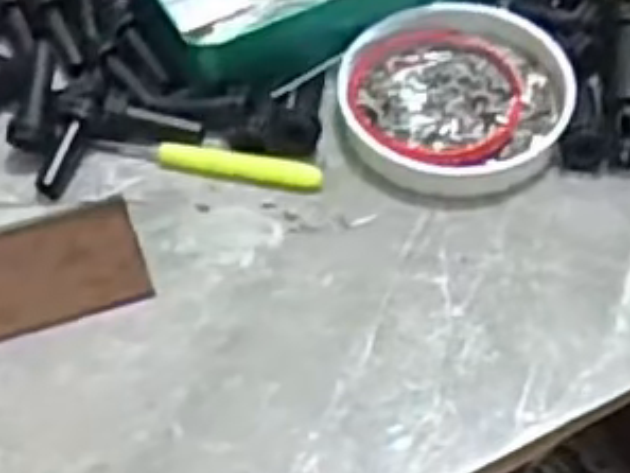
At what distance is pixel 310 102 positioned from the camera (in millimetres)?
497

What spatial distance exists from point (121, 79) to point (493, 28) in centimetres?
15.1

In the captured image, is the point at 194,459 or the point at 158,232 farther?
the point at 158,232

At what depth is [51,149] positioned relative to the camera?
0.481 metres

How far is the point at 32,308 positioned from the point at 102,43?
0.134 m

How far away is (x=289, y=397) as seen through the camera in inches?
16.30

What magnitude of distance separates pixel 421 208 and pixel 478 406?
0.294ft

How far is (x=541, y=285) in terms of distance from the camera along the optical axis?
441mm

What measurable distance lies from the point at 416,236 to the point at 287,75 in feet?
0.296

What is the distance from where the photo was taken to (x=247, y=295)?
1.448ft

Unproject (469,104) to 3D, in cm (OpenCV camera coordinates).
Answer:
(6.1, -5.1, 48.7)

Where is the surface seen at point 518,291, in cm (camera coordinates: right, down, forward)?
(7.3, 2.0, 43.9)

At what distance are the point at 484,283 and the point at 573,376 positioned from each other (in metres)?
0.049

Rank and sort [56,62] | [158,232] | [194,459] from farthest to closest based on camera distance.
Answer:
[56,62], [158,232], [194,459]

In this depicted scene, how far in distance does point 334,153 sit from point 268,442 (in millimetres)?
131

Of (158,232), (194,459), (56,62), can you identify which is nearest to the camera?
(194,459)

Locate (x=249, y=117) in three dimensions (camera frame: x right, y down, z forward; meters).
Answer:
(-0.025, -0.046, 0.480)

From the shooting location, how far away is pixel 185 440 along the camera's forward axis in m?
0.404

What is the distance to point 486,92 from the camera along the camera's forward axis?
1.604ft

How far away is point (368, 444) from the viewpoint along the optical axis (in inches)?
15.78

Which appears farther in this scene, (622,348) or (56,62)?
(56,62)

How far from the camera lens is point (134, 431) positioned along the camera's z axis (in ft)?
1.335
